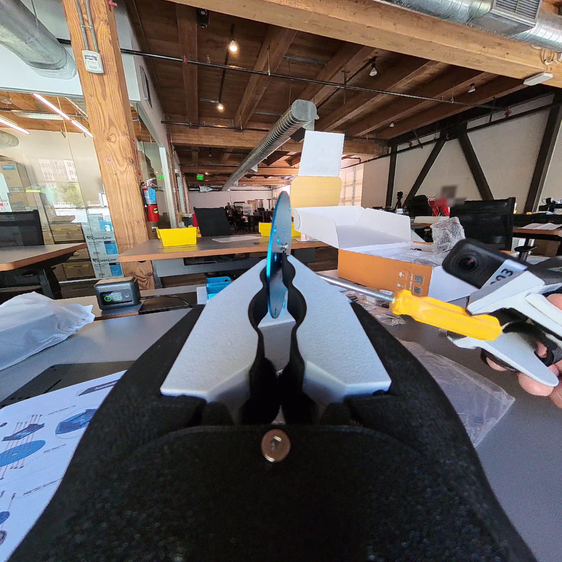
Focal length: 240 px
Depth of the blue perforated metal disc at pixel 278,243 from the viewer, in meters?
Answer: It's 0.133 m away.
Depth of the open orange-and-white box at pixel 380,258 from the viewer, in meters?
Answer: It's 0.569 m away.
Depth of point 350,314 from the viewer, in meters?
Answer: It's 0.090 m away.
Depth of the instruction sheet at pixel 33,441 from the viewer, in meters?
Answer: It's 0.215 m away.
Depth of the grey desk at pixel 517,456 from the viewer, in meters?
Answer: It's 0.195 m away.
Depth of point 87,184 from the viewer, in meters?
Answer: It's 3.353 m away.
